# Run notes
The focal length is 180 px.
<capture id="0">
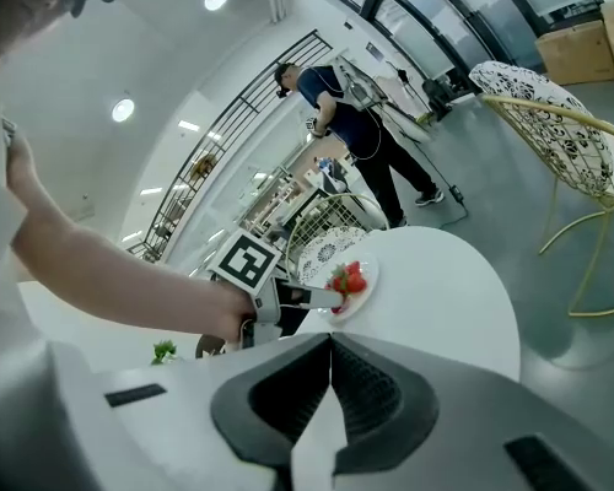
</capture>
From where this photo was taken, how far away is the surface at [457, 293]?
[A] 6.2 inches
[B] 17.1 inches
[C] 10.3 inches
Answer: [A]
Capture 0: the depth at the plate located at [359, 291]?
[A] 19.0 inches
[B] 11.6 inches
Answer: [B]
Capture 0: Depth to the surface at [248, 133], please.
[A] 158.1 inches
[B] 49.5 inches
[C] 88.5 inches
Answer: [A]
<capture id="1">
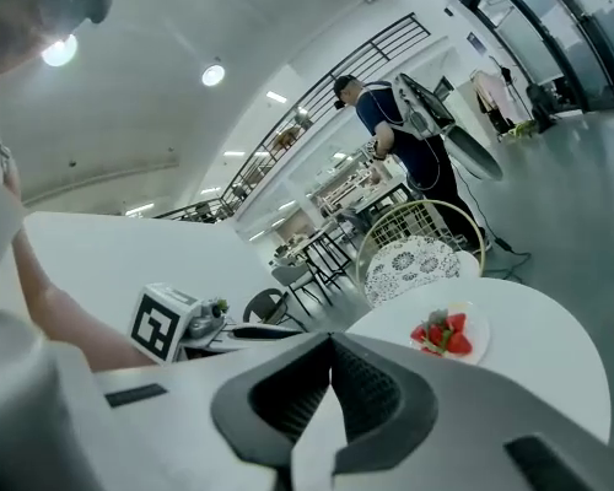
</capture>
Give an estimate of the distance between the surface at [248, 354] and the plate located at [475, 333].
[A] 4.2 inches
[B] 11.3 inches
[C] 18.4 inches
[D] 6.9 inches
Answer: [B]
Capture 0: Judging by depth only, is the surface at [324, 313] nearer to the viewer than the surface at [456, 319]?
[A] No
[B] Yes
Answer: [A]
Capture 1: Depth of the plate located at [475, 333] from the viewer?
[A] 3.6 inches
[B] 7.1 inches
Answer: [B]
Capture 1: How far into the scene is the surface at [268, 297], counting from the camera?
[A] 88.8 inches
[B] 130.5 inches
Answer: [A]
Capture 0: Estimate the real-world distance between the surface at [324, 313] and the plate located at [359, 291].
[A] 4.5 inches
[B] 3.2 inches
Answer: [B]
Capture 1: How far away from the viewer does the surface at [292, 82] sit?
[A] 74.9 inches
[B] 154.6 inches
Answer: [B]
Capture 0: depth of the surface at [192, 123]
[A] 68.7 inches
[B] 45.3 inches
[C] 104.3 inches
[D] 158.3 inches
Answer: [D]
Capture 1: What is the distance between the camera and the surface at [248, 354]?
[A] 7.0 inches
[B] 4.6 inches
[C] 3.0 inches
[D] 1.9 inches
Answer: [C]
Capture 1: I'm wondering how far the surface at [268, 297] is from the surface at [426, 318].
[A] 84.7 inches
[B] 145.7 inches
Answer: [A]
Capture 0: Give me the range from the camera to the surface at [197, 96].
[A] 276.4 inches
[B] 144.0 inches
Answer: [B]
